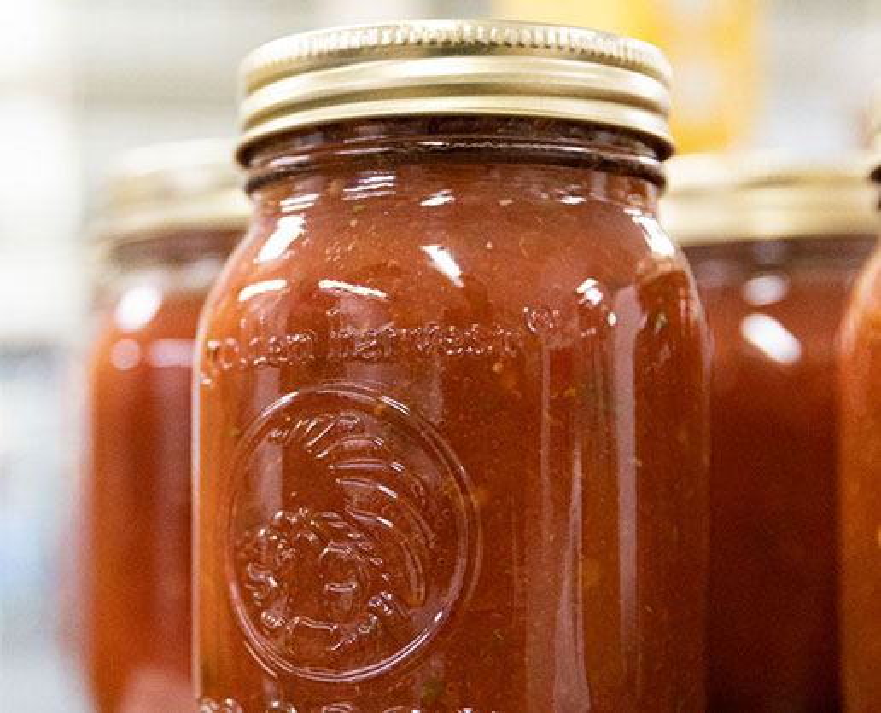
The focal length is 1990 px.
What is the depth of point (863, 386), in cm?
34.3
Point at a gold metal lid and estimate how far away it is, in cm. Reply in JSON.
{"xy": [455, 75], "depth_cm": 32.8}
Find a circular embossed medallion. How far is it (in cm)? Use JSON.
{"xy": [345, 533], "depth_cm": 33.1}
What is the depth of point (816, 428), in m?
0.393
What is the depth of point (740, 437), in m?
0.398
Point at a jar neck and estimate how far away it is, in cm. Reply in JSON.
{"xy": [463, 144], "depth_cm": 33.2}
